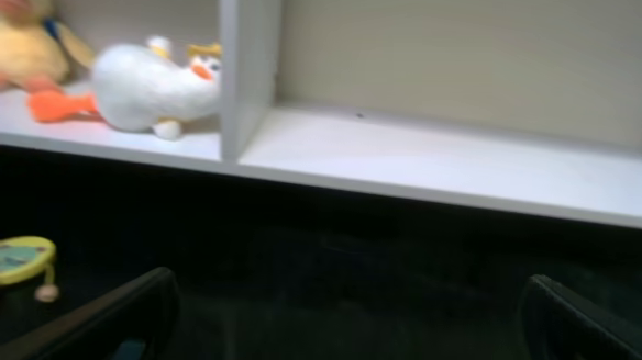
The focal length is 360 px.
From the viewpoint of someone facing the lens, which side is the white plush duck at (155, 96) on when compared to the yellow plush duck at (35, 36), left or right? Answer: left
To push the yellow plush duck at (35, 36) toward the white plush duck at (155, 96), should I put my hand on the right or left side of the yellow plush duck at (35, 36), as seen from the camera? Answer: left
